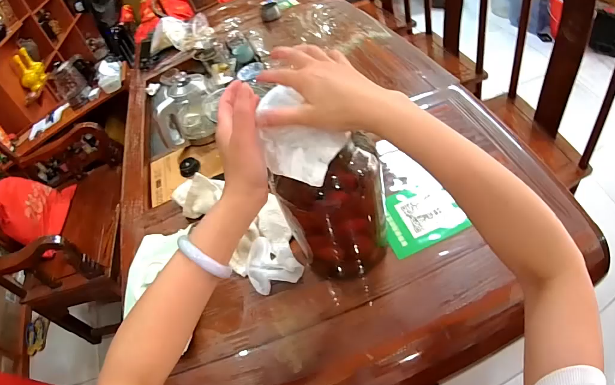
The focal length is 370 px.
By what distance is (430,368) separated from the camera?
461mm

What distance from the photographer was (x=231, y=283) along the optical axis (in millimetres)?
586

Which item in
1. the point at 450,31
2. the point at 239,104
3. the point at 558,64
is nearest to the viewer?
the point at 239,104

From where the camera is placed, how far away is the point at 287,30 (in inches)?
43.44

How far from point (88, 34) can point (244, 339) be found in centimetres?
342.3

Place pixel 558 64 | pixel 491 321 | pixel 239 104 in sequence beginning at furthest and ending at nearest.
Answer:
pixel 558 64, pixel 491 321, pixel 239 104

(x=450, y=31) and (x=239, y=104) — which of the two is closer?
(x=239, y=104)

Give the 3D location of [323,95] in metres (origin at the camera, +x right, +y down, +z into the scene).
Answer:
(0.015, -0.085, 0.318)

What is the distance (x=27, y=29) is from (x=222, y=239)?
7.572 feet

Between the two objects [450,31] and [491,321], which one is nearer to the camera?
[491,321]

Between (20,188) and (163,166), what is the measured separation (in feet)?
2.313

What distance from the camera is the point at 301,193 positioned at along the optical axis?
0.449m

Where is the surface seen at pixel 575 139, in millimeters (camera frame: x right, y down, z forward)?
(809, -177, 887)

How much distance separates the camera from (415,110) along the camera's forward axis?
30.1cm

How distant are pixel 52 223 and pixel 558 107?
1.721 metres

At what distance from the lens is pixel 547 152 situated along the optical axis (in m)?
0.932

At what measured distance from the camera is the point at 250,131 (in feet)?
1.074

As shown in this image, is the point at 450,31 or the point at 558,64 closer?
the point at 558,64

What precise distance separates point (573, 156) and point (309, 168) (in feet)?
3.062

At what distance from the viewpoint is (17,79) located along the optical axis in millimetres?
1341

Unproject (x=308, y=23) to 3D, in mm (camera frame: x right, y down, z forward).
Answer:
(12, -545, 1098)

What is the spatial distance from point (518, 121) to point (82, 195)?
5.187 ft

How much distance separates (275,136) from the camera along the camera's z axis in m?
0.370
